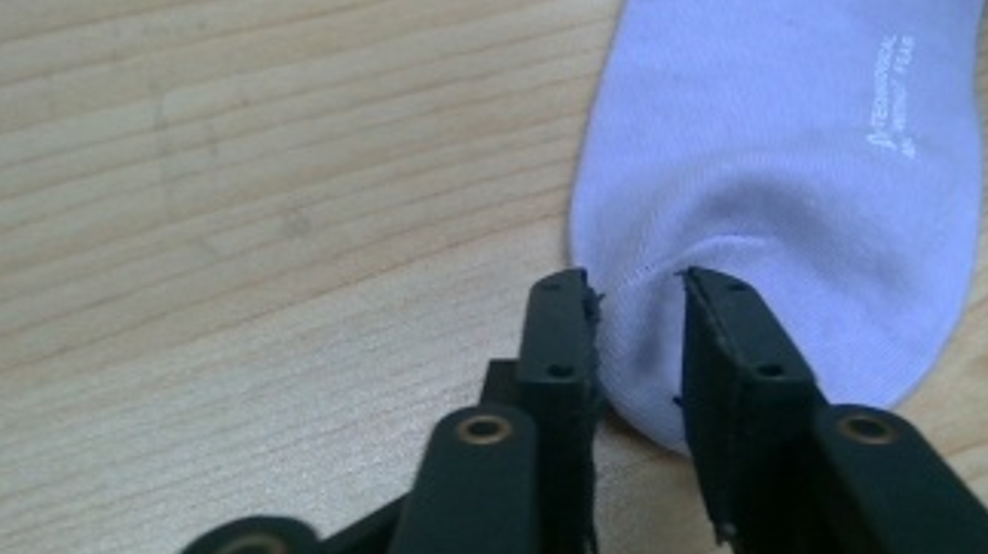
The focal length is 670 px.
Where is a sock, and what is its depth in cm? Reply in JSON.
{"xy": [781, 166], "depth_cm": 11.9}
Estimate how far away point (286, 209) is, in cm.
12.5
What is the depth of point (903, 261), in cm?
11.6
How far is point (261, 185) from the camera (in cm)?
12.7
